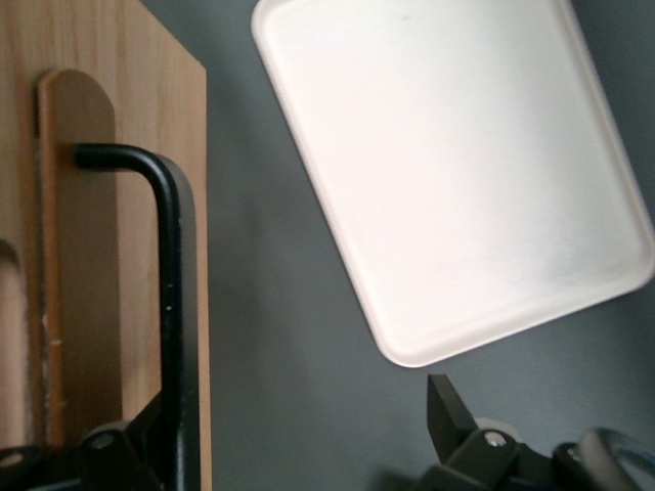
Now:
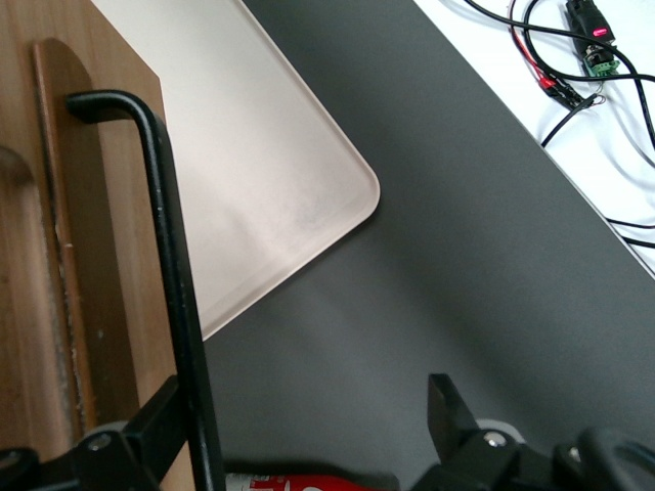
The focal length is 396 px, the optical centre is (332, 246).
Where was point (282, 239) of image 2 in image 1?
[527, 285]
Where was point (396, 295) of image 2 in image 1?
[629, 375]
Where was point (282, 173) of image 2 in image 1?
[548, 214]
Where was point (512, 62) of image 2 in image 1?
out of view
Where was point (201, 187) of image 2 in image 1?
[455, 206]
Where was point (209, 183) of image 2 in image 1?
[465, 204]
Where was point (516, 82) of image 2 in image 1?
out of view
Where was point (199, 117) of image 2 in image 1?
[474, 128]
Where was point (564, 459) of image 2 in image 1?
on the gripper
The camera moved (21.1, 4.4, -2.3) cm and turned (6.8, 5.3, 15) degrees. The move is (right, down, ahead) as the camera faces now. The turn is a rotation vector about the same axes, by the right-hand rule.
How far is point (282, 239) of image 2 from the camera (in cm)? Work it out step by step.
In image 1: (527, 285)
Lens distortion: small
Without the rotation = (527, 285) rotated by (-6.8, -5.3, -15) degrees = (495, 284)
Disparity in x = 495 - 282 = 213 px
Pixels from centre = 495 - 332 = 163 px
Depth = (focal length * move right - pixels from centre * move ahead) / disparity = (396 * 21.1 - 163 * (-2.3)) / 213 = (8355.6 - (-374.9)) / 213 = 8730.5 / 213 = 41.0 cm
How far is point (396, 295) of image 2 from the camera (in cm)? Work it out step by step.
In image 1: (629, 375)
Lens distortion: small
Without the rotation = (629, 375) rotated by (-6.8, -5.3, -15) degrees = (612, 342)
Disparity in x = 612 - 396 = 216 px
Pixels from centre = 612 - 332 = 280 px
Depth = (focal length * move right - pixels from centre * move ahead) / disparity = (396 * 21.1 - 280 * (-2.3)) / 216 = (8355.6 - (-644)) / 216 = 8999.6 / 216 = 41.7 cm
